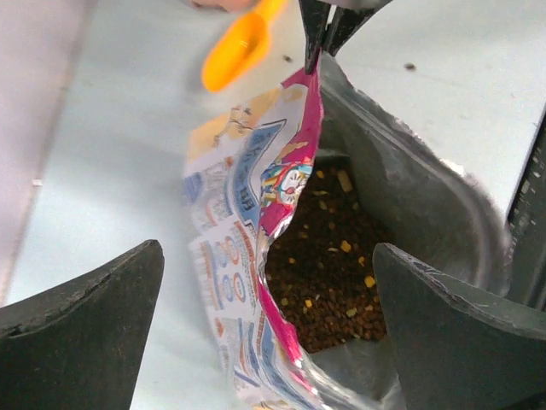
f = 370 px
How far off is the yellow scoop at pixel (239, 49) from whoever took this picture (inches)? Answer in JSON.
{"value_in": 20.5}
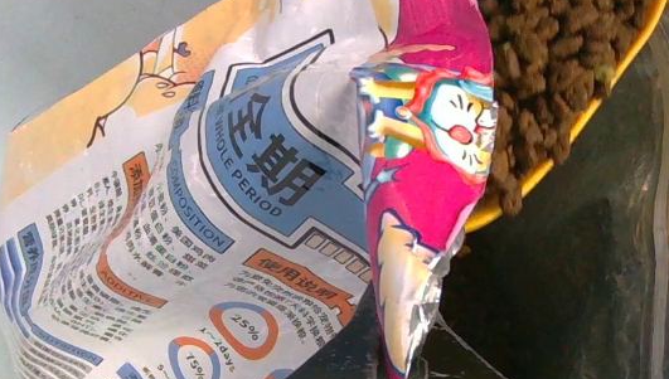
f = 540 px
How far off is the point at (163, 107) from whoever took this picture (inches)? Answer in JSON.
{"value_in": 7.7}
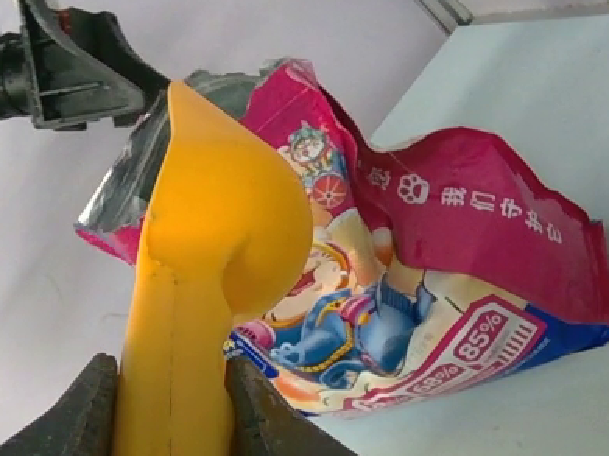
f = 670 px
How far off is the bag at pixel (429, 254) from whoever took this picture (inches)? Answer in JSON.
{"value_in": 18.8}
